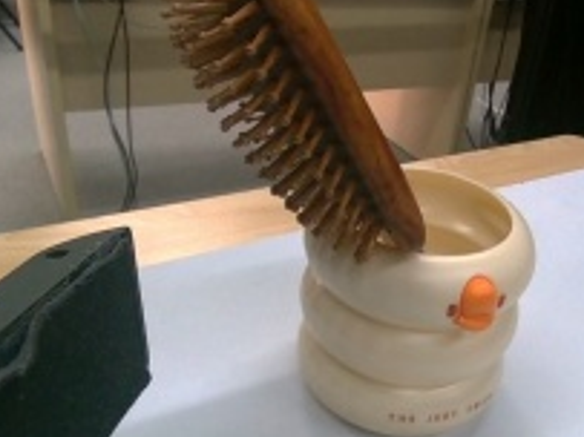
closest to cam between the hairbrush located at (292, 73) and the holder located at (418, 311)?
The closer one is the hairbrush.
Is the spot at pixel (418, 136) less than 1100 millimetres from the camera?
No.
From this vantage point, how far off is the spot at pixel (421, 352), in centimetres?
25.2 centimetres or so.
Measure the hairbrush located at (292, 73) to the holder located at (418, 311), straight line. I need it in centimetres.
Roughly 10.6 centimetres in a straight line.
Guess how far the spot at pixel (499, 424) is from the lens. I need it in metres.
Around 0.294 metres.
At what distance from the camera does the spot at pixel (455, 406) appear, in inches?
About 10.6 inches.
